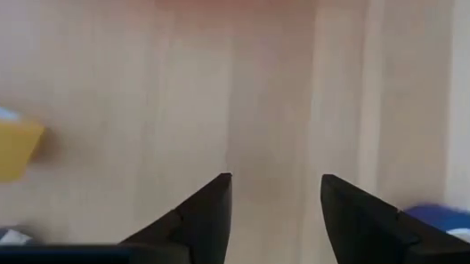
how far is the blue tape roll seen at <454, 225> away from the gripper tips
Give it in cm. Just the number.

12.5

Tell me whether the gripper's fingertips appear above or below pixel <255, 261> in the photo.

above

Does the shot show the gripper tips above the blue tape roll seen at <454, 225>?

yes

